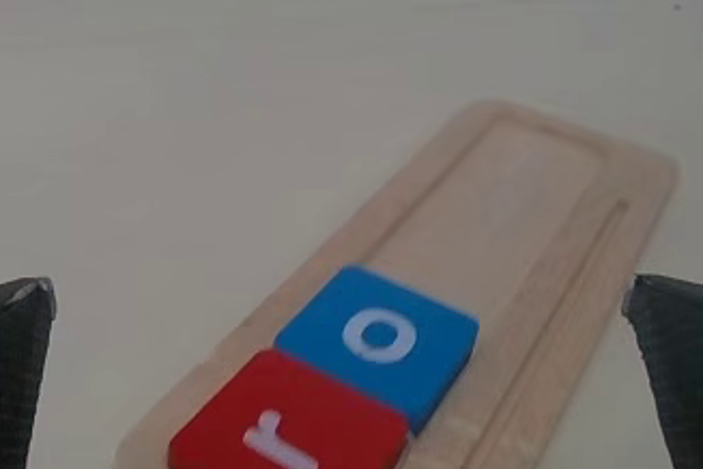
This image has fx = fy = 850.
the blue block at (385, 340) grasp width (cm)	3.2
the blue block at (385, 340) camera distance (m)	0.164
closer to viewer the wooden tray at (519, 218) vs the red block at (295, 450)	red block
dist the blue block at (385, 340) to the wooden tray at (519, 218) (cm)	6.2
